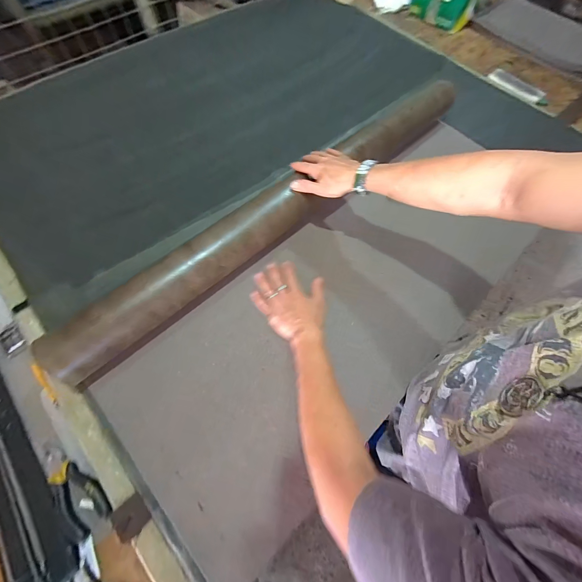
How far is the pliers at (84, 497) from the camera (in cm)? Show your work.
Edges: (46, 451), (93, 530)
Physical size across the line of sight ≈ 14.5 cm
Apparent size = sqrt((93 - 46)^2 + (530 - 451)^2) = 92 px
Focal length ≈ 270 px
Distance from the camera = focal length * physical size / apparent size = 270 * 14.5 / 92 = 42.6 cm
